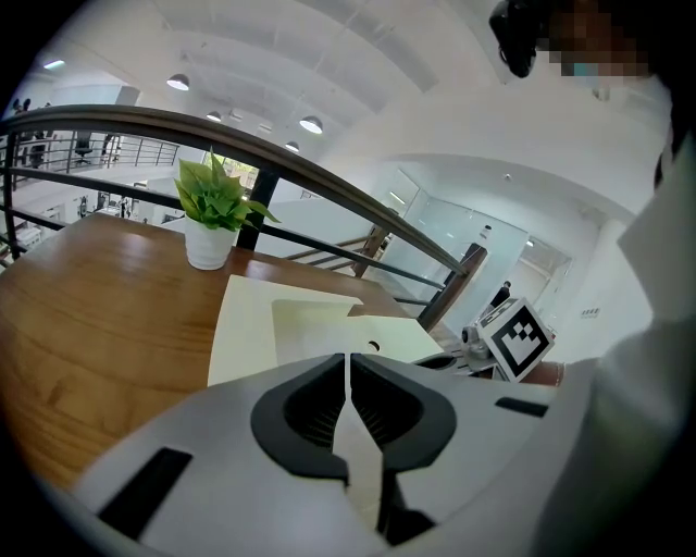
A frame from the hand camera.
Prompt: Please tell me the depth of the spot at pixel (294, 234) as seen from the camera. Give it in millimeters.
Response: 527

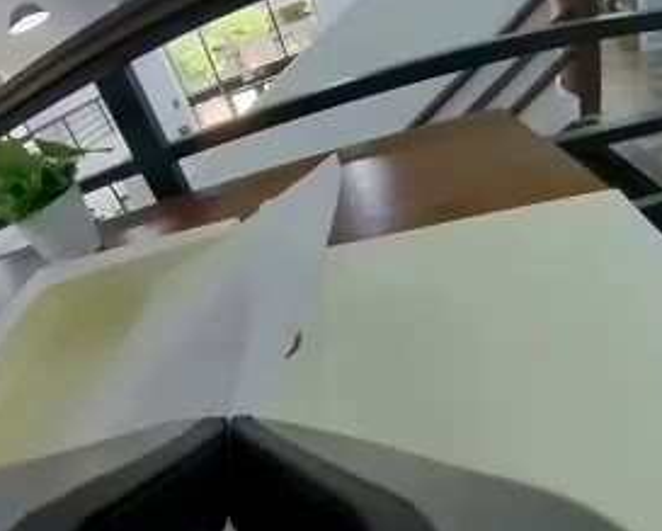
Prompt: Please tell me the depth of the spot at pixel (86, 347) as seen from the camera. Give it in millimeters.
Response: 266

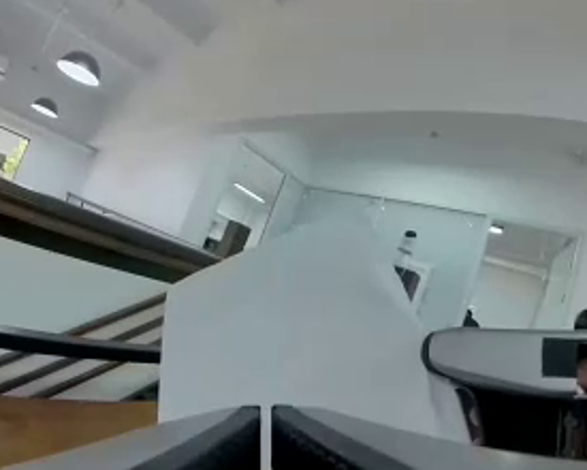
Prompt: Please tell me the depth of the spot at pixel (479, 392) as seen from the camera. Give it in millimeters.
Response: 141

